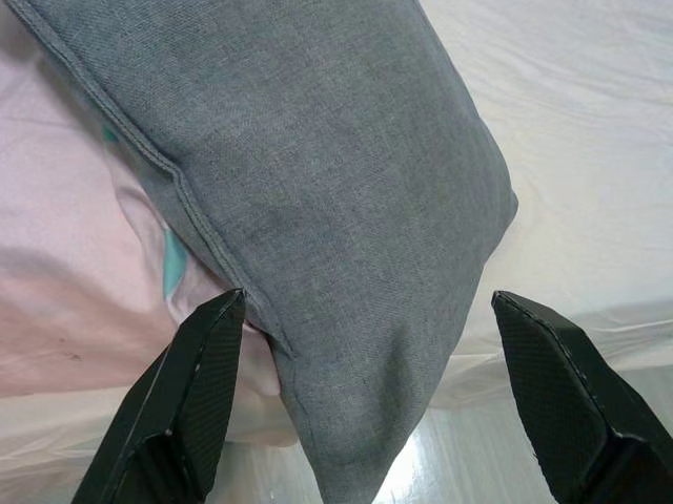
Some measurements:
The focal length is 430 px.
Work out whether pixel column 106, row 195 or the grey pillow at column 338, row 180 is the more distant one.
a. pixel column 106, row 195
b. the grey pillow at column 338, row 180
a

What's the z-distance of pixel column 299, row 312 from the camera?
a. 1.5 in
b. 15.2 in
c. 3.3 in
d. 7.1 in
d

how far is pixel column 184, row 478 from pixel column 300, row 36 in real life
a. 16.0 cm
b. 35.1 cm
a

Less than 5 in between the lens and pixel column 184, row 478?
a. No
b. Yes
b

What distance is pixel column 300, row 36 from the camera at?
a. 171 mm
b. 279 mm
a

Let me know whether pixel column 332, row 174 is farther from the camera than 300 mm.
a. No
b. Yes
a

